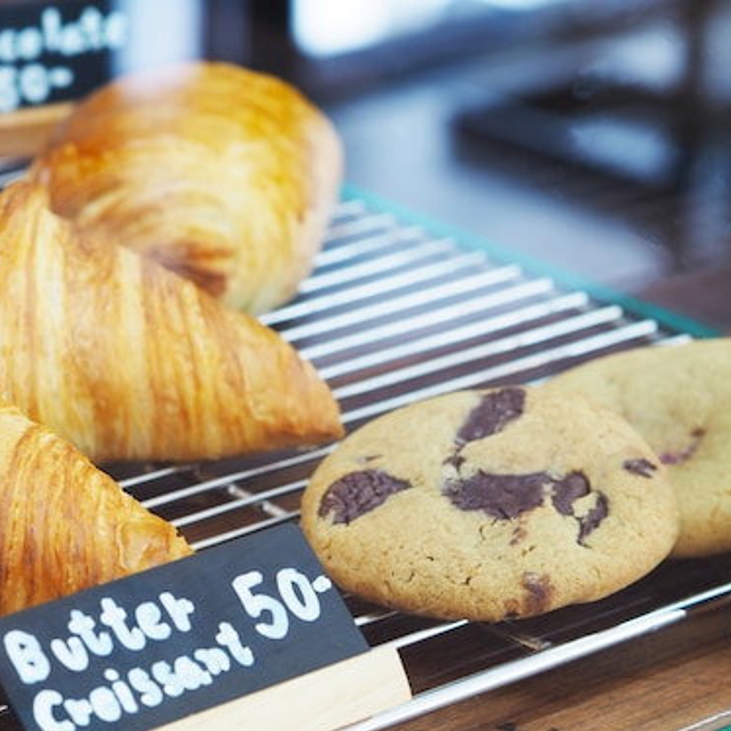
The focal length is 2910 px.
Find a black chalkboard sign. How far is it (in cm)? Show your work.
Pixel: (185, 669)
Edge pixels: (12, 708), (392, 653)
Span in pixels = sqrt((392 - 12)^2 + (708 - 653)^2) = 384 px
Physical span ≈ 7.7 cm
Depth = focal length * physical span / span in pixels = 2910 * 7.7 / 384 = 58.4 cm
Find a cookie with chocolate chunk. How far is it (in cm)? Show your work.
Pixel: (490, 504)
Edge pixels: (302, 516), (675, 496)
Span in pixels = sqrt((675 - 302)^2 + (516 - 496)^2) = 374 px
Physical span ≈ 8.5 cm
Depth = focal length * physical span / span in pixels = 2910 * 8.5 / 374 = 66.1 cm
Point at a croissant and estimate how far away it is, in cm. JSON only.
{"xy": [40, 330], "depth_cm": 71.6}
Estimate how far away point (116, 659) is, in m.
0.58
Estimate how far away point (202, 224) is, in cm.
81.2
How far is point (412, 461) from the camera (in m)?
0.68
